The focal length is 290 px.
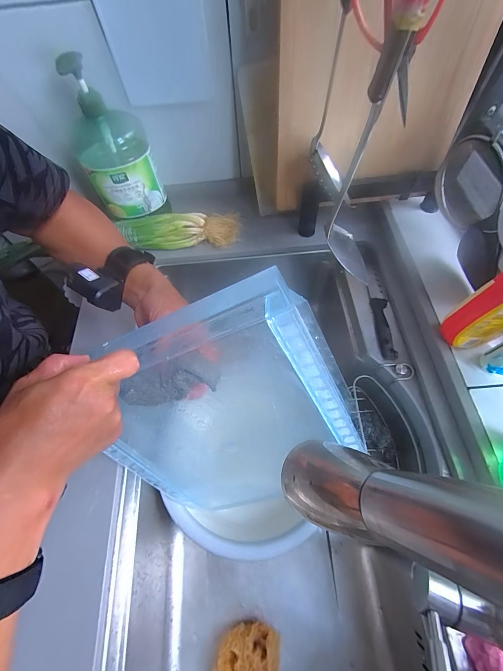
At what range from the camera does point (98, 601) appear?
34.0 centimetres

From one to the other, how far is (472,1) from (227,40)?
1.081 feet

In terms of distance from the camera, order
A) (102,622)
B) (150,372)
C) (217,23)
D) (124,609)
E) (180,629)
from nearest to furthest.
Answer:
(150,372)
(102,622)
(124,609)
(217,23)
(180,629)

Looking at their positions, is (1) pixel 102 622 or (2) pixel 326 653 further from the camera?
(2) pixel 326 653

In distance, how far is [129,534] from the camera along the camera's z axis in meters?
0.405

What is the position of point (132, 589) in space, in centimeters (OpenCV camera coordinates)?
(-16.0, 34.0, 38.9)

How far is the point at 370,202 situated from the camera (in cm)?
57.4

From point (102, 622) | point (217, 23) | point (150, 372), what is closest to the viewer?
point (150, 372)

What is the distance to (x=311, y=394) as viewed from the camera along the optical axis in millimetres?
298

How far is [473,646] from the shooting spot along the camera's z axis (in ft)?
1.041

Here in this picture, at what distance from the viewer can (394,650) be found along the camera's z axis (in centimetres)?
45.5

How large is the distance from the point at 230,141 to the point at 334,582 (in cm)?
83.6

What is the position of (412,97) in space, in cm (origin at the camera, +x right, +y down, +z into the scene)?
(26.2, -38.6, 47.0)

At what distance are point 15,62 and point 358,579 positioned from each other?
1.023 meters

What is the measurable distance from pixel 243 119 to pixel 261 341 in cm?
47.0

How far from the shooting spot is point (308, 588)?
0.504 meters

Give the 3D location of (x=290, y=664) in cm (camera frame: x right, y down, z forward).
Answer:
(6.1, 51.6, 45.5)

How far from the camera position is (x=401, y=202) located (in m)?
0.574

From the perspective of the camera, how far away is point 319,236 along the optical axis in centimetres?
58.7

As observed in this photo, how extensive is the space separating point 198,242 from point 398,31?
0.438m

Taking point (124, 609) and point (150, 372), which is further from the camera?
point (124, 609)

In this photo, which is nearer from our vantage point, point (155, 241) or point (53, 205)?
point (53, 205)

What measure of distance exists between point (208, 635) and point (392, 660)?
290mm
